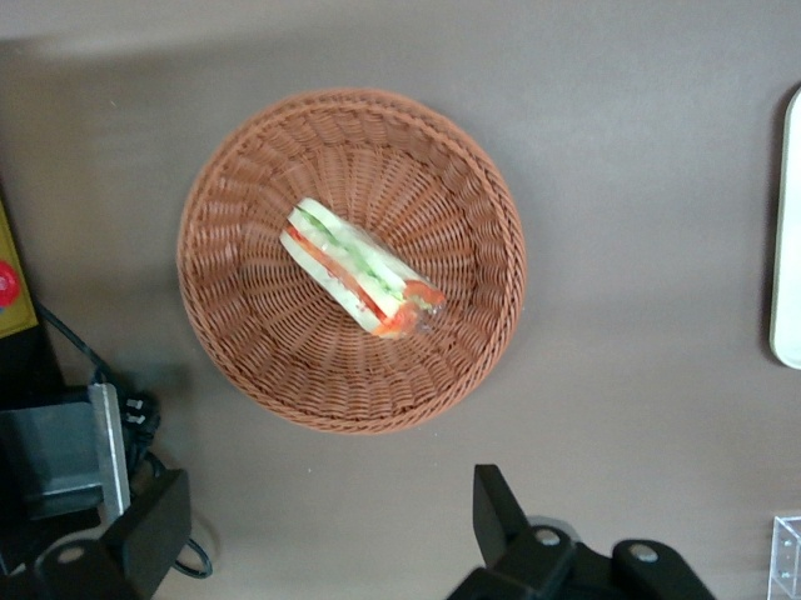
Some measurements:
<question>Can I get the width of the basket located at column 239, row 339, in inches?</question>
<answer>approx. 11.4 in</answer>
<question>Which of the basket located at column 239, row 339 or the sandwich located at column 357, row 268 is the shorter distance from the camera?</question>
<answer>the sandwich</answer>
